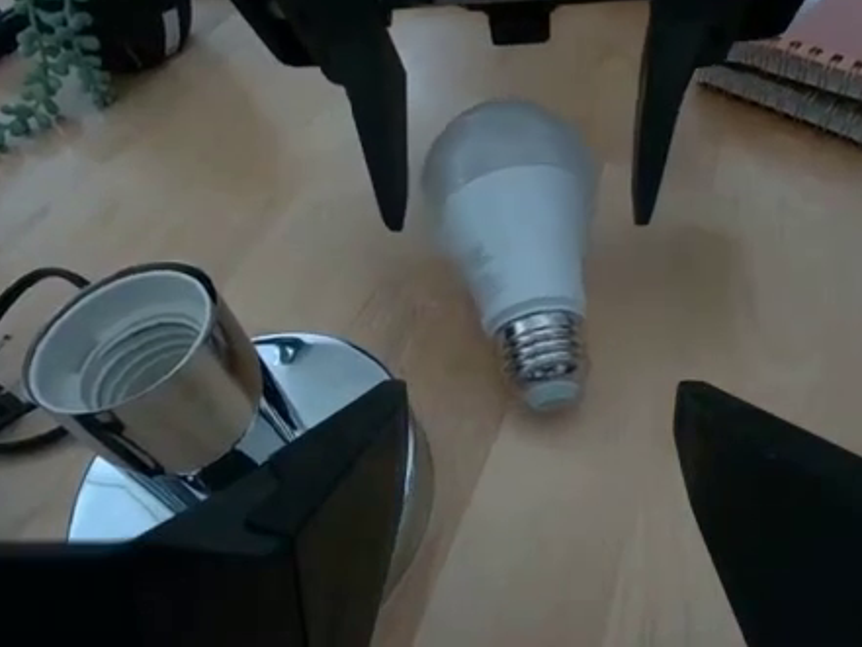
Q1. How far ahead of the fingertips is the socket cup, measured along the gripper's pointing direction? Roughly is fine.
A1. 0.02 metres

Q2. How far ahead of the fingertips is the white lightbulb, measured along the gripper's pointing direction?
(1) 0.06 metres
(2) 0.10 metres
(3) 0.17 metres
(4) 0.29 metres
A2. 2

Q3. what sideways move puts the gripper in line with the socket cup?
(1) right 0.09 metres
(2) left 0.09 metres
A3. 2

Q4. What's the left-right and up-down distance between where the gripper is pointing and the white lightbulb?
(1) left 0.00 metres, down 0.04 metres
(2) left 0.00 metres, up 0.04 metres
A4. 2

